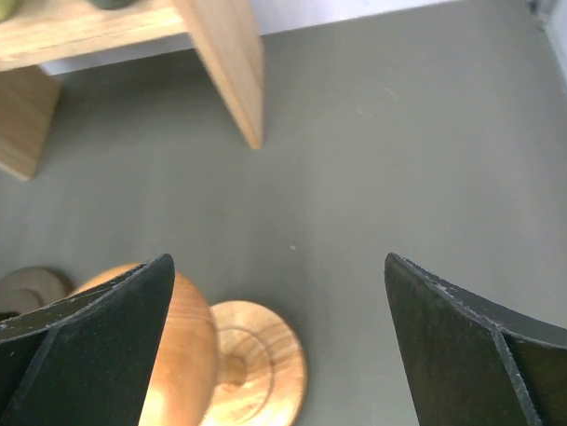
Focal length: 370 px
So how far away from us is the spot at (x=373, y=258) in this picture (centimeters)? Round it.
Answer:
~42 centimeters
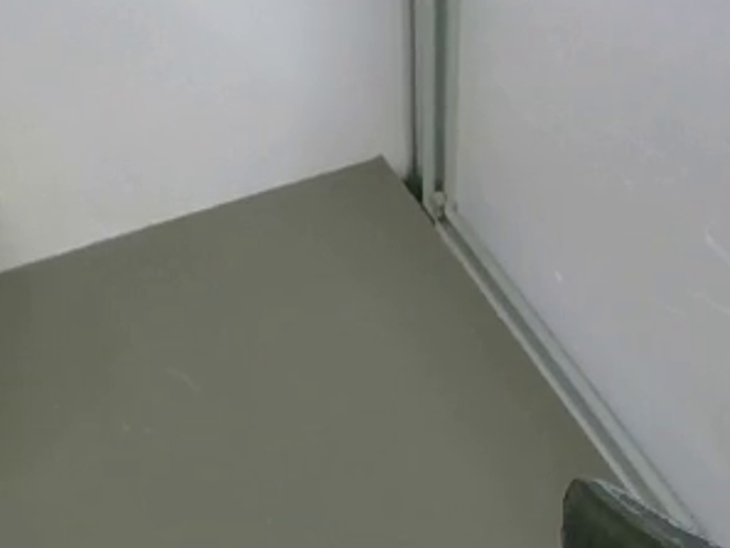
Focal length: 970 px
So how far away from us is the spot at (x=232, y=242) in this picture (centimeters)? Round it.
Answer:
~71 centimeters
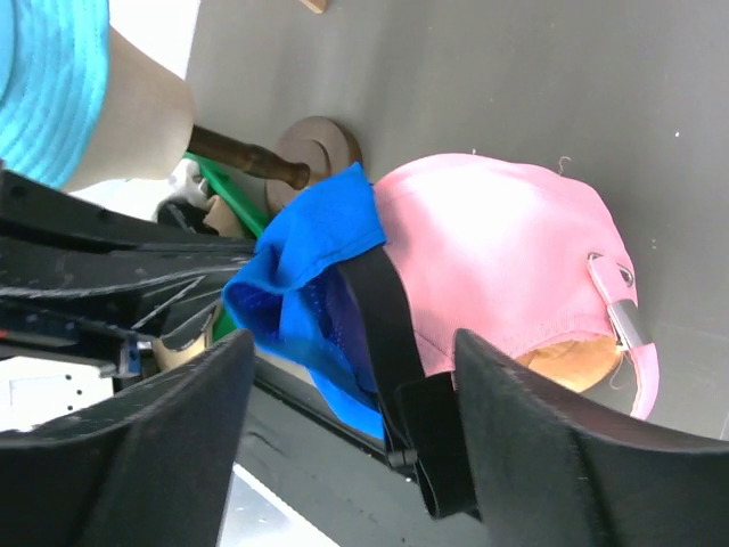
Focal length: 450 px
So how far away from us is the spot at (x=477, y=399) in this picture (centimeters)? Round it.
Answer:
~12 centimeters
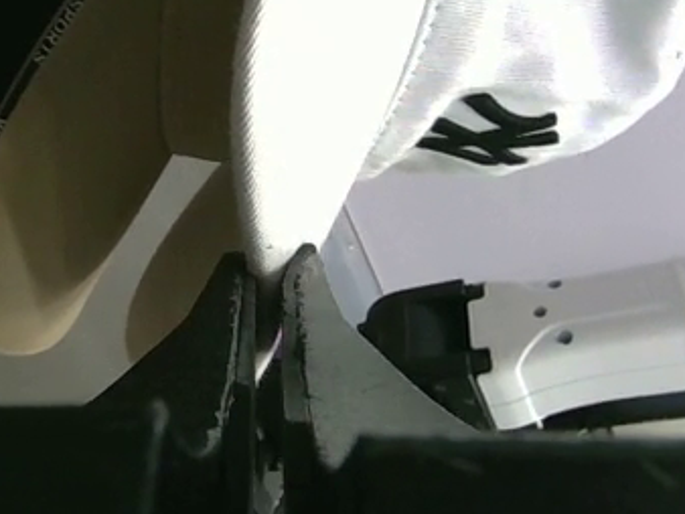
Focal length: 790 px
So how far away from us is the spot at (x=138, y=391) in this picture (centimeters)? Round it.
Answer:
~8 centimeters
